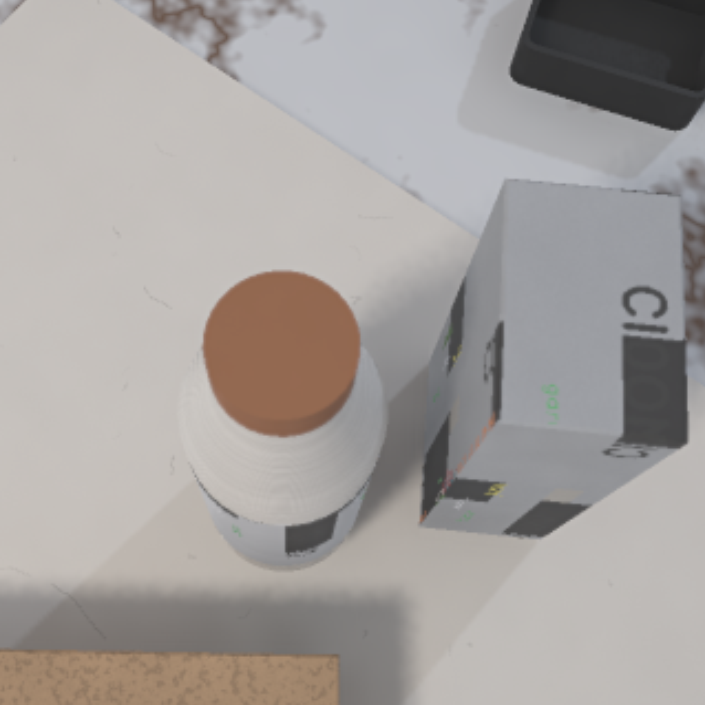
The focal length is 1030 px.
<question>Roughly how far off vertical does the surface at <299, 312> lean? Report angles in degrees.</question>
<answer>90 deg</answer>
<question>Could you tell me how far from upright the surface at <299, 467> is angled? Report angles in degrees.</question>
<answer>21 deg</answer>
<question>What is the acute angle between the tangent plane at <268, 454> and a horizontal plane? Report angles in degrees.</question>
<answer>69 deg</answer>
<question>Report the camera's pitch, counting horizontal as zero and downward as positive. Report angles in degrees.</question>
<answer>71 deg</answer>
